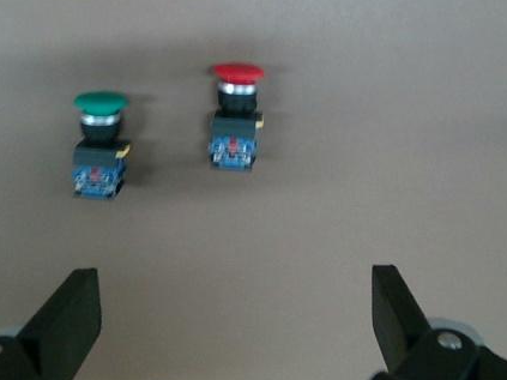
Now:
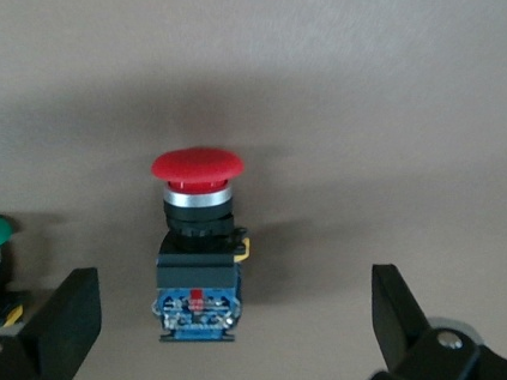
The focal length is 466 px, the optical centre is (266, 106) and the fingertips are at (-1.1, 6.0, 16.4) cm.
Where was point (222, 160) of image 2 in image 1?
[253, 68]
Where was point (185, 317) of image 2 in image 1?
[225, 154]
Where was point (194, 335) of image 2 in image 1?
[229, 166]
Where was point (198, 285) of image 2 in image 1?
[234, 136]
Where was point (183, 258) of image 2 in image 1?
[227, 120]
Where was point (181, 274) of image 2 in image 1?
[225, 129]
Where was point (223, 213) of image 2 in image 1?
[252, 98]
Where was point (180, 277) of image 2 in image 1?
[225, 131]
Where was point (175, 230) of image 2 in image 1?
[223, 105]
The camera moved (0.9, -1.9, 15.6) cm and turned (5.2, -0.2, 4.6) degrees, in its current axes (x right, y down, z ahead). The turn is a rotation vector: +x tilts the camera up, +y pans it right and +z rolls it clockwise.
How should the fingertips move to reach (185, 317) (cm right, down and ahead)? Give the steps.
In image 1: (225, 154)
Lens distortion: small
With the camera's turn undone = (225, 154) rotated by (-5.2, 0.2, -4.6) degrees = (232, 200)
Shift in y = 200 - 317 = -117 px
Pixels from centre = 200 - 106 = 94 px
Depth = (focal length · move down - pixels from centre · move ahead) / shift = (466 · (-1.9) - 94 · 15.6) / (-117) = (-885.4 - 1466.4) / (-117) = -2351.8 / (-117) = 20.1 cm
Right of the camera = (x - centre x) · depth / focal length = (185 - 266) · 20.1 / 466 = -3.5 cm
Down from the camera = (y - centre y) · depth / focal length = (317 - 106) · 20.1 / 466 = 9.1 cm
Offset = (right, down, depth) - fingertips = (-3.5, 9.1, 20.1) - (-1.1, 6.0, 16.4) = (-2.4, 3.1, 3.7) cm
Between the fingers? no
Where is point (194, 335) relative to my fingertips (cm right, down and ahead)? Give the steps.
In image 1: (229, 166)
Lens distortion: small
With the camera's turn undone = (229, 166) rotated by (-5.2, 0.2, -4.6) degrees = (237, 212)
Shift in y = 212 - 335 = -123 px
Pixels from centre = 212 - 106 = 106 px
Depth = (focal length · move down - pixels from centre · move ahead) / shift = (466 · (-1.9) - 106 · 15.6) / (-123) = (-885.4 - 1653.6) / (-123) = -2539 / (-123) = 20.6 cm
Right of the camera = (x - centre x) · depth / focal length = (194 - 266) · 20.6 / 466 = -3.2 cm
Down from the camera = (y - centre y) · depth / focal length = (335 - 106) · 20.6 / 466 = 10.1 cm
Offset = (right, down, depth) - fingertips = (-3.2, 10.1, 20.6) - (-1.1, 6.0, 16.4) = (-2.1, 4.1, 4.2) cm
Between the fingers? no
